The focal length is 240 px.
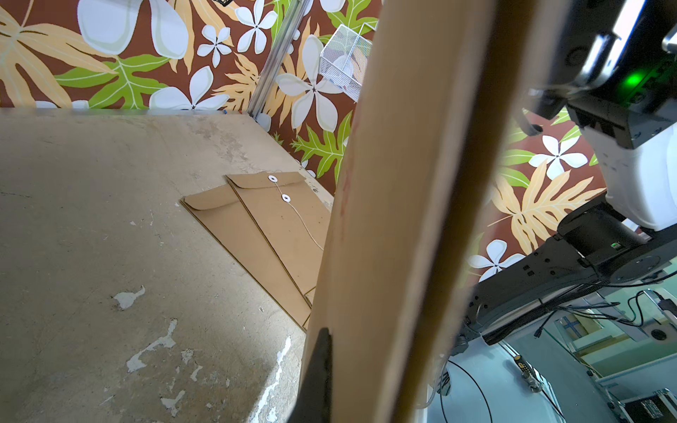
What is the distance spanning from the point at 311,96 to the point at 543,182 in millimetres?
676

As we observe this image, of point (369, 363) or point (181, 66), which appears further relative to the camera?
point (181, 66)

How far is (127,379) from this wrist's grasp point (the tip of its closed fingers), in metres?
0.290

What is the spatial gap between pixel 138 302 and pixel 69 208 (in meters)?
0.157

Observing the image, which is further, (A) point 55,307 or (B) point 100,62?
(B) point 100,62

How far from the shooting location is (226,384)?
0.292m

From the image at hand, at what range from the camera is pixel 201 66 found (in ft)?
1.942

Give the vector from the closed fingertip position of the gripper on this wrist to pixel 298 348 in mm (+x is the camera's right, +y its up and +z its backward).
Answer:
(-59, -156, -277)

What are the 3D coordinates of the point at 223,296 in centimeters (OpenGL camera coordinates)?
(-17.0, -12.5, -35.7)

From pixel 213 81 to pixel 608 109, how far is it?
29.95 inches

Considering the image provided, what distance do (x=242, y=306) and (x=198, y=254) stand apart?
0.106 meters

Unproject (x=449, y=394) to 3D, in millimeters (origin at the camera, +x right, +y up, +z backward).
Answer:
(235, -365, -494)

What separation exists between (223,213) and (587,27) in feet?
1.597

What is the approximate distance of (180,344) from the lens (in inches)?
11.44

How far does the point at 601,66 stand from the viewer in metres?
0.113

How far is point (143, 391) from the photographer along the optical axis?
248 millimetres

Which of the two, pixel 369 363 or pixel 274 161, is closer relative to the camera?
pixel 369 363

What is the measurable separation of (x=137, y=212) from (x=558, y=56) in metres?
0.489

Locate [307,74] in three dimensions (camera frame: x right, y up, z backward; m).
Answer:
(-0.090, 0.396, -0.750)

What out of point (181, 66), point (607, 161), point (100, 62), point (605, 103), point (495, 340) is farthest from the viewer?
point (495, 340)

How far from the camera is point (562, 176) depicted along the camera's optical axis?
567mm

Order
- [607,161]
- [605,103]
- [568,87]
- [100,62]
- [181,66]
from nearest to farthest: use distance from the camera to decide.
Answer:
[568,87], [605,103], [607,161], [100,62], [181,66]

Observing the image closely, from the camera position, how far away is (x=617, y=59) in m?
0.113

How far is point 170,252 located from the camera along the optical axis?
35.5 cm

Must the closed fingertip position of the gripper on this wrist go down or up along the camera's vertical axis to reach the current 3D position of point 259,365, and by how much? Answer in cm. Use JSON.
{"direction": "down", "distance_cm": 15.2}

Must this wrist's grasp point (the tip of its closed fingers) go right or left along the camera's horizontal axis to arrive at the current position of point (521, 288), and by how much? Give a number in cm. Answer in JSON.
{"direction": "right", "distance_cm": 30.3}

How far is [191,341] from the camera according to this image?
0.299 metres
